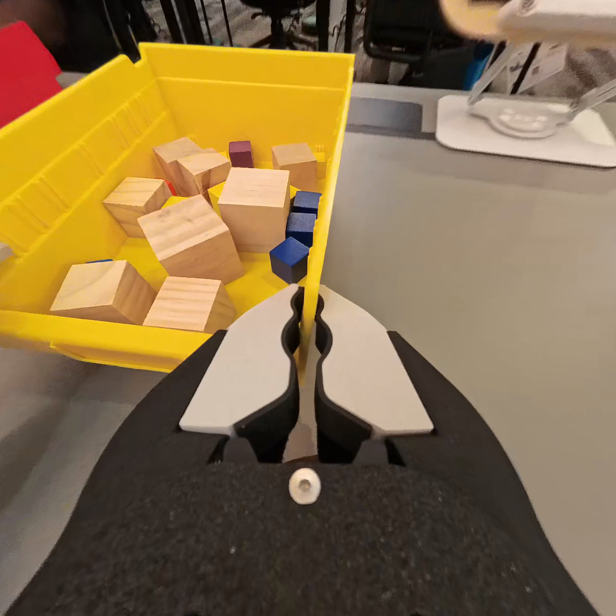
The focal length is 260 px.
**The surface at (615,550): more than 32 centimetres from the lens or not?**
no

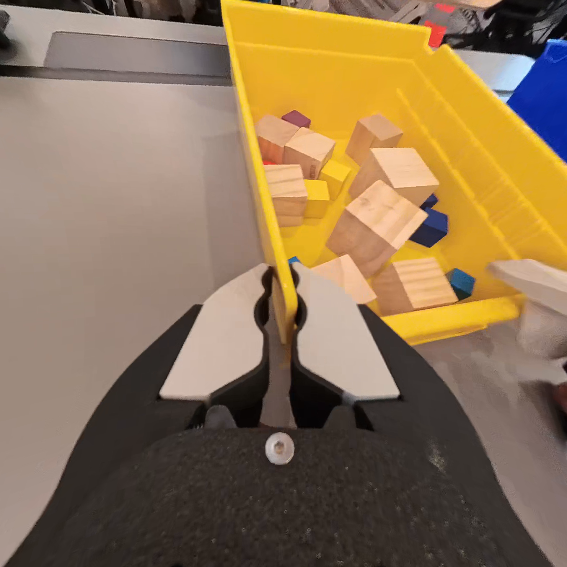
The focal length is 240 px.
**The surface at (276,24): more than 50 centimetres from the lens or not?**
no

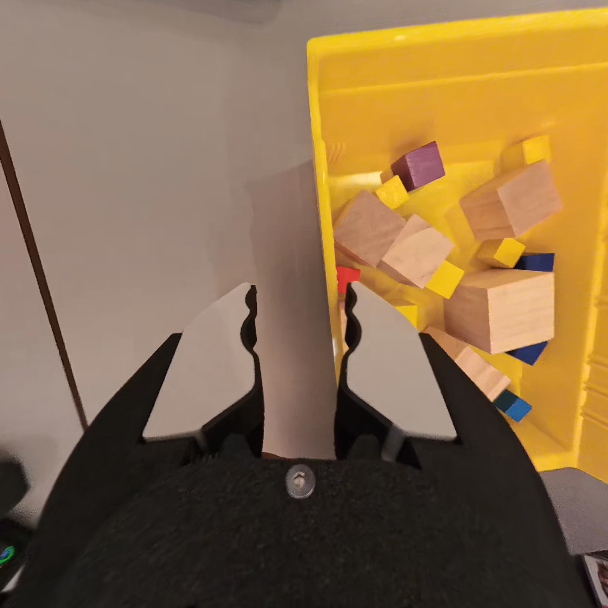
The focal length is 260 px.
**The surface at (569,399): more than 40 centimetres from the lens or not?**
no

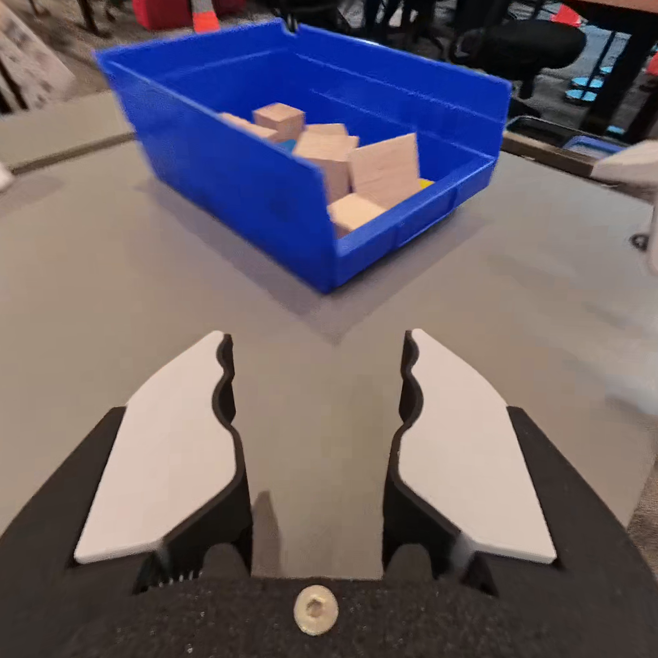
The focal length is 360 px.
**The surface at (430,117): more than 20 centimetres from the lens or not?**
yes

